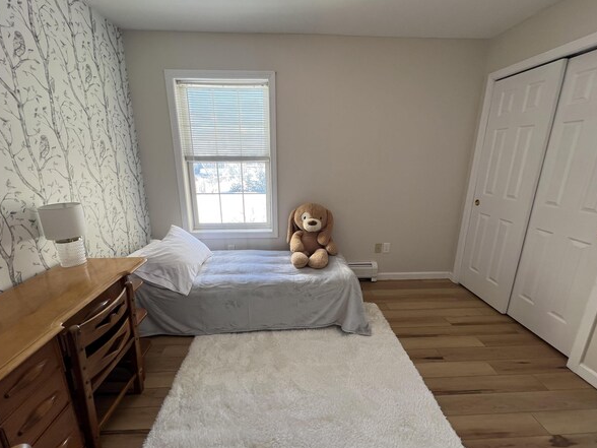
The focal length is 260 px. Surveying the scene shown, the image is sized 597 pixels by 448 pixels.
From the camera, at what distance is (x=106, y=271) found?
1401 millimetres

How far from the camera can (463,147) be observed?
268 centimetres

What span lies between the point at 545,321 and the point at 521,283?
31 cm

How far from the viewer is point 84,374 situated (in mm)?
1104

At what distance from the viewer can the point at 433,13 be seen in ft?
6.60

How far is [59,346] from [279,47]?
2594 mm

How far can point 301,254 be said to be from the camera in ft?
7.60

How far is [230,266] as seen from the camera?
227 cm

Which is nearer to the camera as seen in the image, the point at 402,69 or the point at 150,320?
the point at 150,320

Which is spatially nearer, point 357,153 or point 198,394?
point 198,394

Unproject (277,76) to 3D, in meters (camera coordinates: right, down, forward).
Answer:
(-0.19, -1.36, 2.42)

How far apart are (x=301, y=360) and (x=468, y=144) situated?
2.60 m

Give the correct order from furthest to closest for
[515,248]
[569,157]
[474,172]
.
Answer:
[474,172] > [515,248] > [569,157]

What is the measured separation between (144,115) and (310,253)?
6.71ft

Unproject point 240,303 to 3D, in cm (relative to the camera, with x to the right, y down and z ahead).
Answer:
(-46, 63, 205)

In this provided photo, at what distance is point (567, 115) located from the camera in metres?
1.86

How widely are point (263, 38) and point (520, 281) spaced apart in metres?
3.06

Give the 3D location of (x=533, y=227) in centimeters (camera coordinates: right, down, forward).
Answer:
(186, 3, 209)

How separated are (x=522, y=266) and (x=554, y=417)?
1.12m

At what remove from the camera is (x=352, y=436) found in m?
1.32

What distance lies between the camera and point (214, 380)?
1.64 metres

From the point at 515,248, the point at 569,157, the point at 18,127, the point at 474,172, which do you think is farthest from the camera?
the point at 474,172

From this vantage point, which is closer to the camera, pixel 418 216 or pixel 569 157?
pixel 569 157
